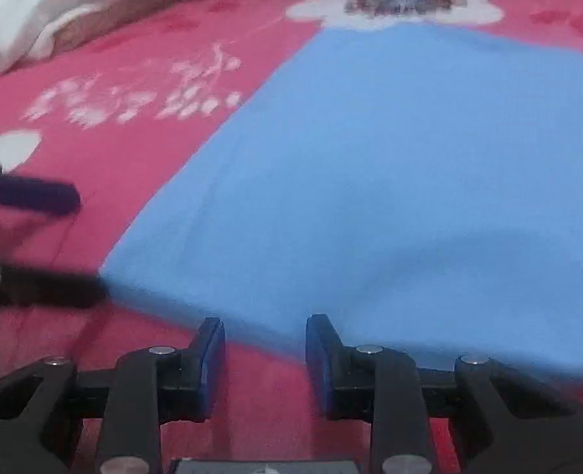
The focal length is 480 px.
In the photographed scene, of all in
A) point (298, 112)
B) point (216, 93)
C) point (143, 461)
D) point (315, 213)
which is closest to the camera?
point (143, 461)

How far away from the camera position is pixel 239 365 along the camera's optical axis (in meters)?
0.164

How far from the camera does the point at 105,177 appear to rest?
254 mm

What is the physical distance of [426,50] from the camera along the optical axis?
0.309 metres

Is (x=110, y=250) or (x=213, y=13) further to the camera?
(x=213, y=13)

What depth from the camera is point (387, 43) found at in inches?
12.97

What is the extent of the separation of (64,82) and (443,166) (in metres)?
0.359

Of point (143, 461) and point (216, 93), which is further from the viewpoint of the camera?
point (216, 93)

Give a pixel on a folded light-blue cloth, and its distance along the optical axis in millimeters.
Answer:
(433, 211), 179 millimeters

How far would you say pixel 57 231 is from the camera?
222mm

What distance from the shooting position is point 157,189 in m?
0.233

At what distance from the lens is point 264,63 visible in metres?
0.370

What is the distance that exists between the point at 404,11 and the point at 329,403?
47.2cm

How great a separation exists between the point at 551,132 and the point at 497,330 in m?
0.126

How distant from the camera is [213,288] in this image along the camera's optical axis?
6.86 inches

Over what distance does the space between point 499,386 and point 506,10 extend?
0.498 metres

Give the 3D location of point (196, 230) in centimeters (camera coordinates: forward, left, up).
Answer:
(19.6, 3.9, 0.3)

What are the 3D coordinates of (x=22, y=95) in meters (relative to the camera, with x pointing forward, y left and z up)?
(0.394, 0.254, 0.132)
